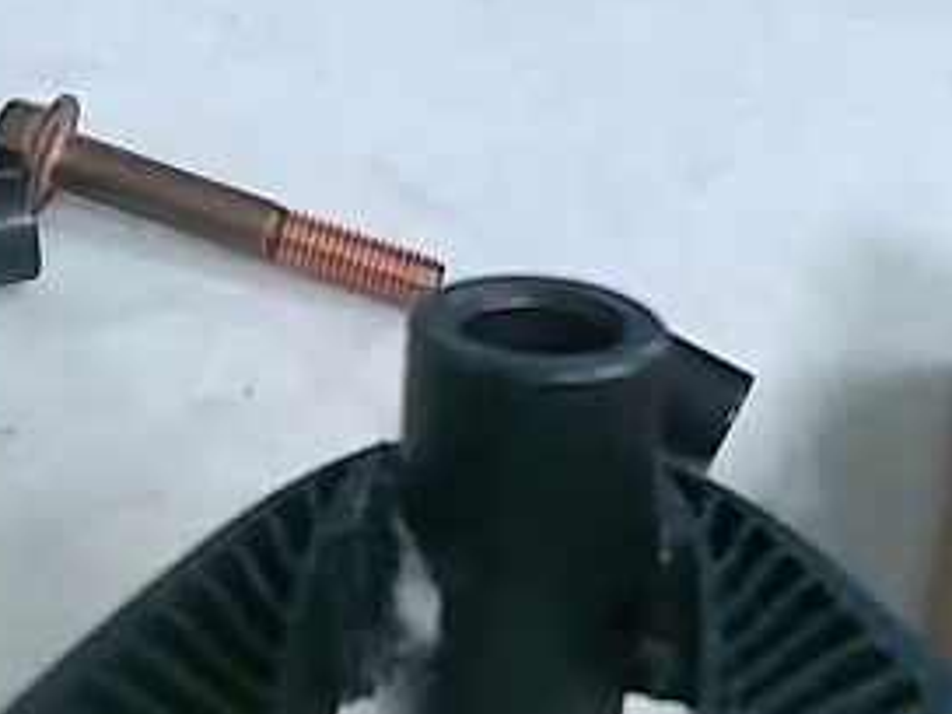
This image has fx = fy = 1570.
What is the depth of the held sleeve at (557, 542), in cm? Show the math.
Physical span ≈ 2.0 cm
Endpoints: (414, 533), (659, 550)
Span in pixels = √((659 − 414)² + (550 − 533)²) = 246 px
Depth = focal length × physical span ÷ span in pixels = 1570 × 2.0 ÷ 246 = 12.8 cm
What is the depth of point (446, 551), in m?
0.128
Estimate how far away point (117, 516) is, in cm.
23.0
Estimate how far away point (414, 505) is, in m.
0.129
